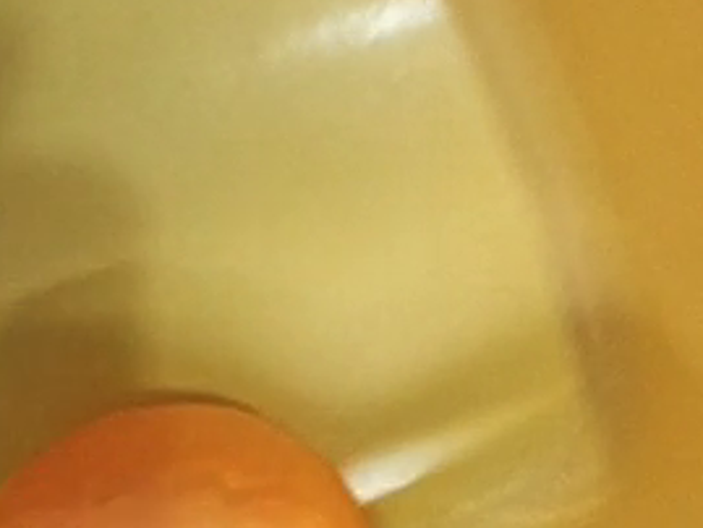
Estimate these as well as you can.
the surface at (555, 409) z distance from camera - 7.9 in
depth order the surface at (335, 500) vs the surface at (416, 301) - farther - The surface at (416, 301)
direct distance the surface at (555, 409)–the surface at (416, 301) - 1.7 in
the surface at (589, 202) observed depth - 7.4 in
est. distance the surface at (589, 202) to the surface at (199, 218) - 3.3 in
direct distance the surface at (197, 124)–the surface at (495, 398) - 3.6 in
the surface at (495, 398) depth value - 7.8 in
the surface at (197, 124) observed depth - 7.1 in
